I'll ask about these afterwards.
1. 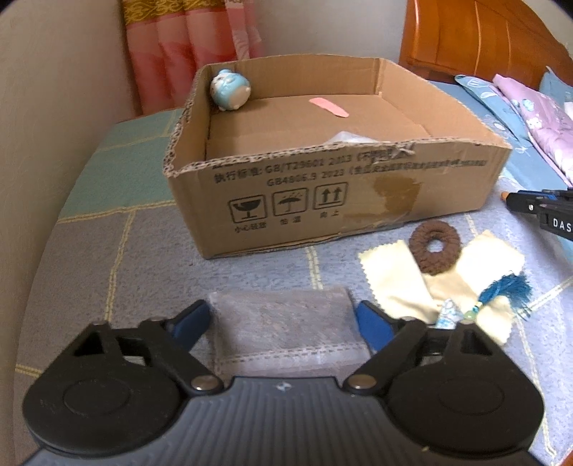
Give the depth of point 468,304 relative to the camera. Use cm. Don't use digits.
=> Fourteen centimetres.
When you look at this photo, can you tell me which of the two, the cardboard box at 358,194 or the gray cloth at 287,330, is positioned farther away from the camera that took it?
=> The cardboard box.
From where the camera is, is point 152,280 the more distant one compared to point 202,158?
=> No.
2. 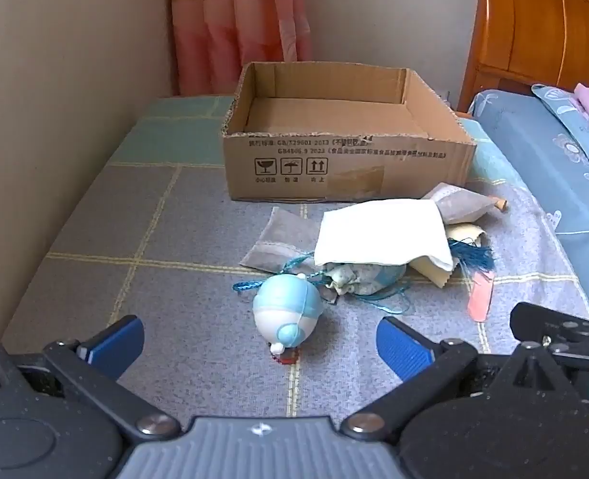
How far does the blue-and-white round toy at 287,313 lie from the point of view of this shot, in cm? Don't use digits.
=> Twenty-three centimetres.
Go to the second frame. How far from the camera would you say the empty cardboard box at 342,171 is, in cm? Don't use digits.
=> Thirty-four centimetres.
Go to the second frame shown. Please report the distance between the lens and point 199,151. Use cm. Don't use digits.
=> Forty-three centimetres.
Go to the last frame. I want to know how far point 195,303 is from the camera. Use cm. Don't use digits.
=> Twenty-seven centimetres.
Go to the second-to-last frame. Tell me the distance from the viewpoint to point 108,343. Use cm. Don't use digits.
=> Seven centimetres.
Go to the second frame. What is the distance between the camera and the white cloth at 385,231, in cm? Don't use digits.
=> Twenty-seven centimetres.
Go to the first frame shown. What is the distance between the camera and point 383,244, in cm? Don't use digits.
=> Eighteen centimetres.
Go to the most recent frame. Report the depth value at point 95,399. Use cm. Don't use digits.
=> Six centimetres.
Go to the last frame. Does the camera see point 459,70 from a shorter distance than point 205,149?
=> No.
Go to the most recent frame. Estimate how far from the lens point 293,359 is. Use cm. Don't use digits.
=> Twenty-four centimetres.
